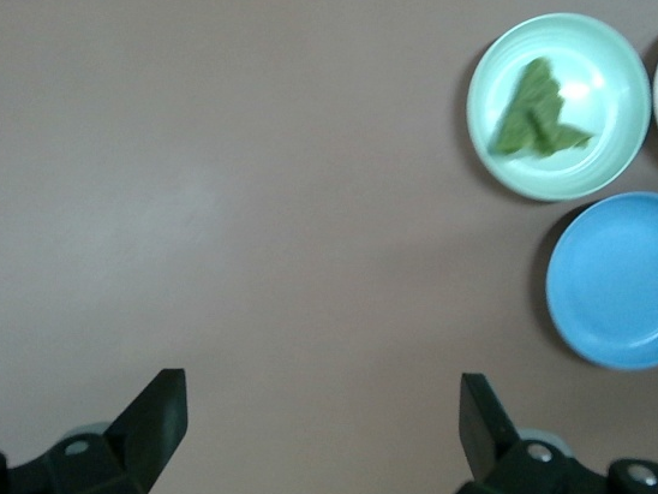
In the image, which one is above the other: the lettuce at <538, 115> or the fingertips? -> The lettuce at <538, 115> appears above the fingertips in the image.
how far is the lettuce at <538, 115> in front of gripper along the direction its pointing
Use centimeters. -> About 34.7 centimeters.
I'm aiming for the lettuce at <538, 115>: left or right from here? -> Hmm, right.
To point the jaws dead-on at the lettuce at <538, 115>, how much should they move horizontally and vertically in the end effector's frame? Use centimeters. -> Go 20.8 centimeters right and 14.3 centimeters up.
